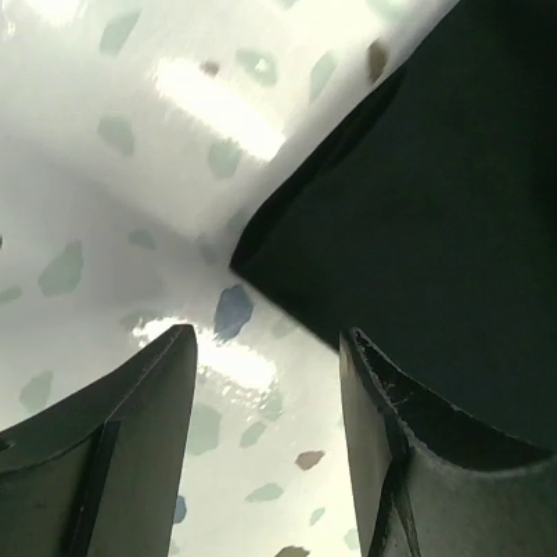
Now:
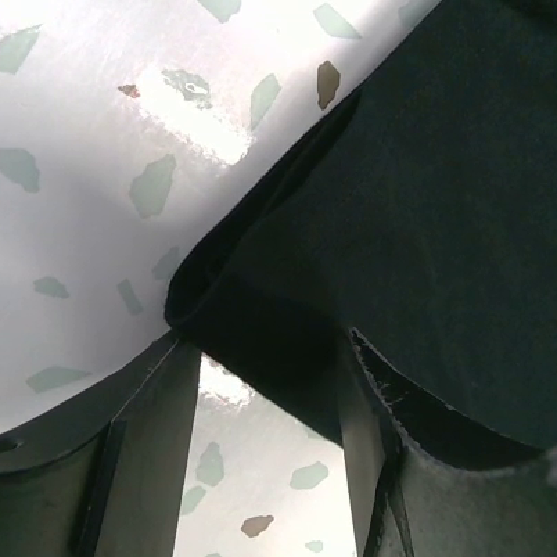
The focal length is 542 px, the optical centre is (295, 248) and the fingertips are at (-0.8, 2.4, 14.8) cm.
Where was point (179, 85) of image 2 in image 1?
[250, 62]
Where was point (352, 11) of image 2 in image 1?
out of view
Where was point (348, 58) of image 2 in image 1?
[394, 38]
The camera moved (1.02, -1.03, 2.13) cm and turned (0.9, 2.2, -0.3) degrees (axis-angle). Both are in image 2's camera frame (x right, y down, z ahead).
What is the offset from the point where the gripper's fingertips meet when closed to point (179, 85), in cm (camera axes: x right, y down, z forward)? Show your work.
Same point in image 1: (250, 62)
Lens distortion: small
With the camera's turn undone = (250, 62) rotated by (-0.9, -2.2, 0.3) degrees = (230, 70)
Disparity in x = 230 - 179 = 51 px
Pixels from centre = 230 - 295 = -65 px
Depth = (focal length * move right - pixels from centre * move ahead) / disparity = (542 * 1.02 - (-65) * 2.13) / 51 = (552.84 - (-138.45)) / 51 = 691.29 / 51 = 13.6 cm
Right of the camera = (x - centre x) * depth / focal length = (179 - 295) * 13.6 / 542 = -2.9 cm
Down from the camera = (y - centre y) * depth / focal length = (85 - 248) * 13.6 / 542 = -4.1 cm
Offset = (right, down, depth) - fingertips = (-2.9, -4.1, 13.6) - (-0.8, 2.4, 14.8) = (-2.1, -6.5, -1.2) cm
Would the fingertips close on that exact spot? no
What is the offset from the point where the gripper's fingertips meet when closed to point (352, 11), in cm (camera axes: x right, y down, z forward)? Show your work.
Same point in image 1: out of view, so can't triangulate
Depth by eye ≈ 14.5 cm
Right of the camera = (x - centre x) * depth / focal length = (352 - 295) * 14.5 / 542 = 1.5 cm
Down from the camera = (y - centre y) * depth / focal length = (11 - 248) * 14.5 / 542 = -6.3 cm
Offset = (right, down, depth) - fingertips = (1.5, -6.3, 14.5) - (-0.8, 2.4, 14.8) = (2.3, -8.7, -0.3) cm
Would the fingertips close on that exact spot? no
